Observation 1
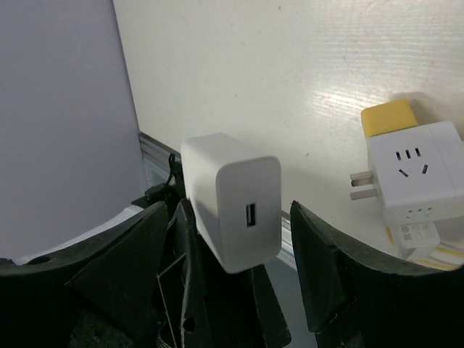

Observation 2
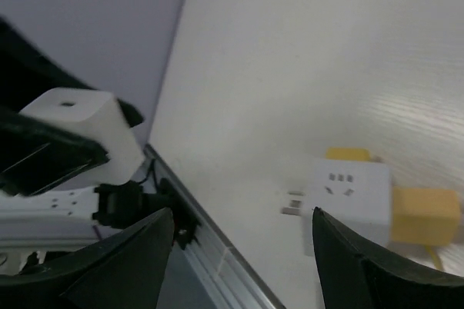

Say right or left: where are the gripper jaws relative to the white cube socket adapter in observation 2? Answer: right
